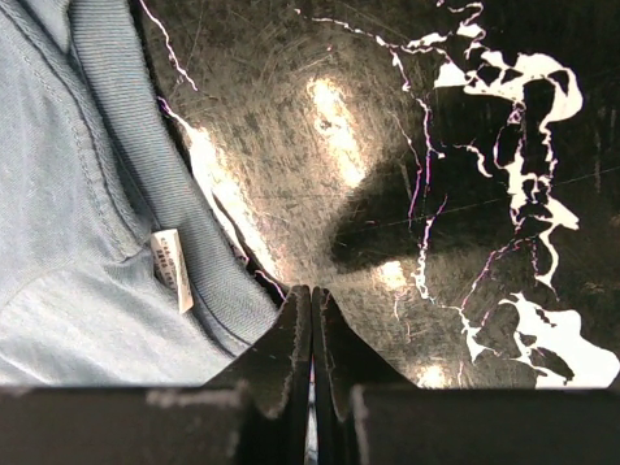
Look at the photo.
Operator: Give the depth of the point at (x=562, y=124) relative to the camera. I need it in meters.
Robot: 0.111
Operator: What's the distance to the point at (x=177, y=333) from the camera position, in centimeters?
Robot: 18.1
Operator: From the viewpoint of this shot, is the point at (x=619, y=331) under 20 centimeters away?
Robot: Yes.
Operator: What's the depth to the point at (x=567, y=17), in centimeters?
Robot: 10.0
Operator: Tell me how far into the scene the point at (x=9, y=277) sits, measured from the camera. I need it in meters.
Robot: 0.208
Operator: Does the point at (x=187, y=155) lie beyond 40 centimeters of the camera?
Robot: No.
